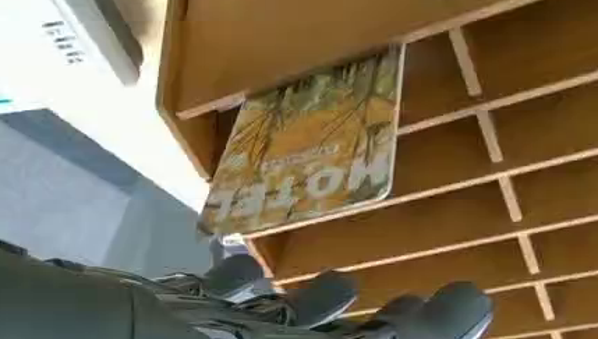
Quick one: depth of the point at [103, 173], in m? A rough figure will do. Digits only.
1.98

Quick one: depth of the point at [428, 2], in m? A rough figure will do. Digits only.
0.17

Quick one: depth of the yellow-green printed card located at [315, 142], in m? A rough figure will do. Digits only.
0.16

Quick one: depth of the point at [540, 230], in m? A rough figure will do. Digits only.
0.20

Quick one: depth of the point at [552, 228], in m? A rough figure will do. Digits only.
0.20

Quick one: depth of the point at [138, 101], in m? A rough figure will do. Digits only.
0.31

